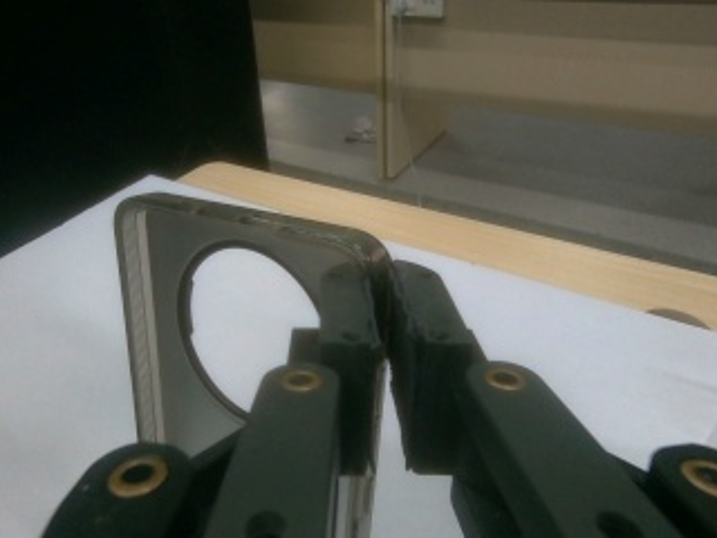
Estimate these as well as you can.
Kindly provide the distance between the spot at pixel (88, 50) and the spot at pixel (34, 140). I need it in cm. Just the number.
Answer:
26.2
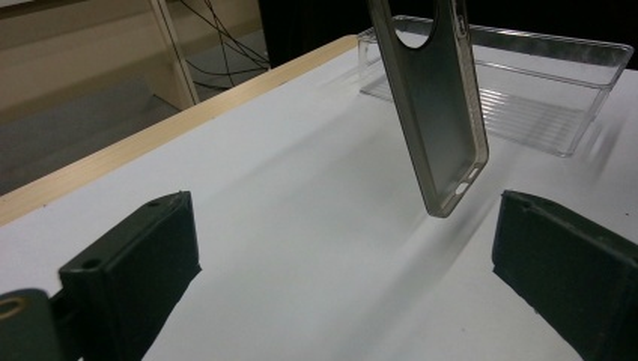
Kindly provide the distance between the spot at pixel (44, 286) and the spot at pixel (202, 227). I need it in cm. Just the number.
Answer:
12.3
